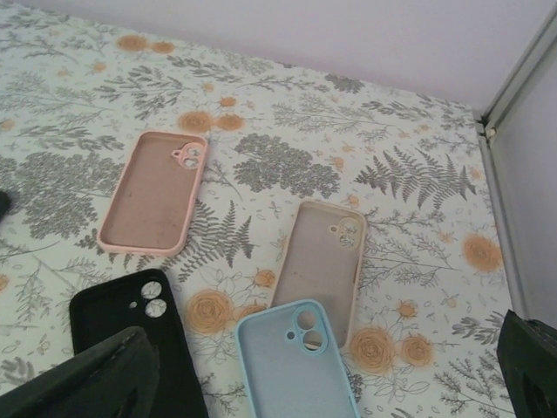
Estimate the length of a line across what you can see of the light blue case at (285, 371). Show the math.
True span ≈ 8.1 cm
Edge pixels: (244, 384), (340, 356)
Span in the image = √((340 - 244)² + (384 - 356)²) = 100 px
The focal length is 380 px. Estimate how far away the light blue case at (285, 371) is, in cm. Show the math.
Distance = focal length · true span / span in the image = 380 · 8.1 / 100 = 30.8 cm
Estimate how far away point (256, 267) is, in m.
0.35
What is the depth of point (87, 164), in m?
0.39
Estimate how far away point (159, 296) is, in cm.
32.0
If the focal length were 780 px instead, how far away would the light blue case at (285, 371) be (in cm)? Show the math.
Distance = focal length · true span / span in the image = 780 · 8.1 / 100 = 63.2 cm
